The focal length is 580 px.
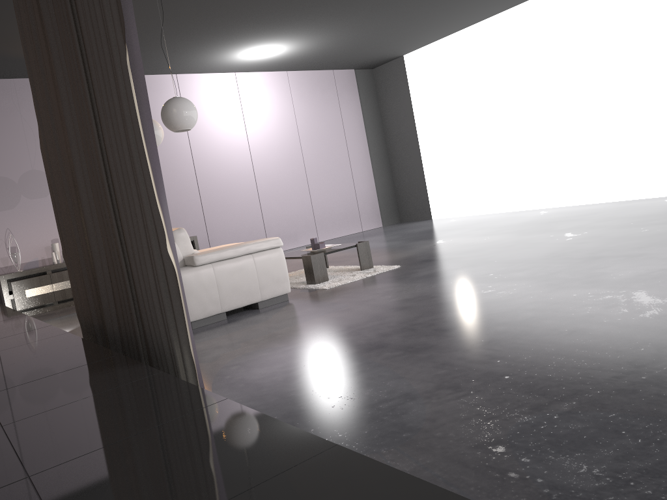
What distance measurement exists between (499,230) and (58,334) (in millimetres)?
5146

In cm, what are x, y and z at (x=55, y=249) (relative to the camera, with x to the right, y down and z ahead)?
(-357, 36, 741)

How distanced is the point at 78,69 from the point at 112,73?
1.61 ft

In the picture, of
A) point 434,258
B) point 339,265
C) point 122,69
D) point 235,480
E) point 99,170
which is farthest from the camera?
point 339,265

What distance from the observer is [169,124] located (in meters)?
4.84

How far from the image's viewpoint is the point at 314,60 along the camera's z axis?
9524 millimetres

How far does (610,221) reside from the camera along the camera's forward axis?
234 inches

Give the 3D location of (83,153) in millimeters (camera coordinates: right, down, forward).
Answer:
(-1289, -348, 2970)

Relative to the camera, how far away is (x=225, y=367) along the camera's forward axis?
3.05m

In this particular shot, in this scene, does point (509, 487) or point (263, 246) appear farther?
point (263, 246)

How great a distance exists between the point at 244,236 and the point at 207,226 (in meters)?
0.64

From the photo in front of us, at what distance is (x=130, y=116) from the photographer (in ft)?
7.43

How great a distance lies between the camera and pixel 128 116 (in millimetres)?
2261

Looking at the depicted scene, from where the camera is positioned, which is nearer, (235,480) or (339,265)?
(235,480)

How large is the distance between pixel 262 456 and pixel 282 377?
154 centimetres

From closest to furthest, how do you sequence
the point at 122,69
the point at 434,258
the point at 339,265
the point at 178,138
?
the point at 122,69
the point at 434,258
the point at 339,265
the point at 178,138

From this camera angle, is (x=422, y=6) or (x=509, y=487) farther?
(x=422, y=6)

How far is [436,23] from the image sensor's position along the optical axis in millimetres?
8559

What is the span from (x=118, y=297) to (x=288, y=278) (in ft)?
6.45

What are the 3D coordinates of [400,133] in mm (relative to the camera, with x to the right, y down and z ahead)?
(1248, -1653, 10787)

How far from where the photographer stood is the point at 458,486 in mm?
1493

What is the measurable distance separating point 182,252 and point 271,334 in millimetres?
1267

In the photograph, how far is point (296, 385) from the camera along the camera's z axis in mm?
2546
